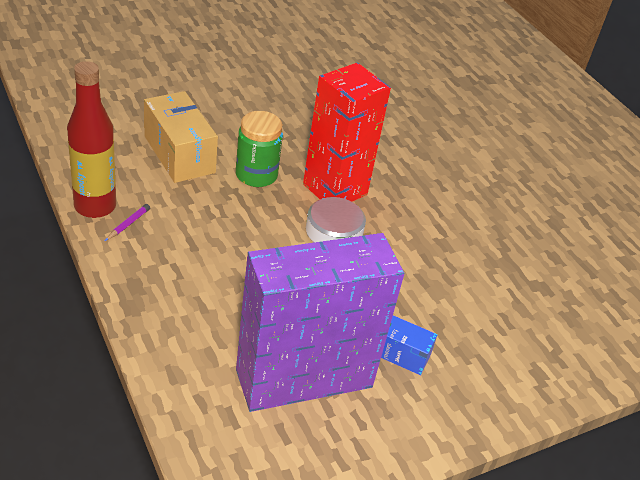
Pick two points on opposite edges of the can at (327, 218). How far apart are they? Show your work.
Actual size ≈ 8.8 cm
Endpoints: (306, 221), (364, 214)
Apparent size = √((364 - 306)² + (221 - 214)²) = 58 px
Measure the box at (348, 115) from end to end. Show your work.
Actual size ≈ 19.6 cm
Endpoints: (335, 196), (358, 63)
Apparent size = √((358 - 335)² + (196 - 63)²) = 135 px
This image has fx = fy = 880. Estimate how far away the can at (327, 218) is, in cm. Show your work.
Distance = focal length · actual size / apparent size = 880 · 8.8 / 58 = 133.5 cm
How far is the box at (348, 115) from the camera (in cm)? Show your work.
Distance = focal length · actual size / apparent size = 880 · 19.6 / 135 = 127.8 cm
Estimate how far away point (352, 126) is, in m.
1.226
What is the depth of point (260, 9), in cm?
173.5
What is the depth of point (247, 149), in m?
1.294
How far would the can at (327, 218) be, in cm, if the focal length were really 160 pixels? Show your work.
Distance = focal length · actual size / apparent size = 160 · 8.8 / 58 = 24.3 cm
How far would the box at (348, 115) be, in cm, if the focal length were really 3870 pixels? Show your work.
Distance = focal length · actual size / apparent size = 3870 · 19.6 / 135 = 561.9 cm
